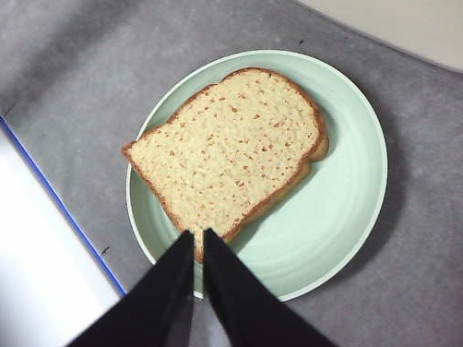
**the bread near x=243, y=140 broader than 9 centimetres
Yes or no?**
Yes

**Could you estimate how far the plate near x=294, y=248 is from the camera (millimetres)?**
297 millimetres or so.

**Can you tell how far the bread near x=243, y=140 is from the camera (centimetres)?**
Somewhere near 31.7 centimetres.

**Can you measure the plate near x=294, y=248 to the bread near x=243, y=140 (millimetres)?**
I'd say 87 millimetres.

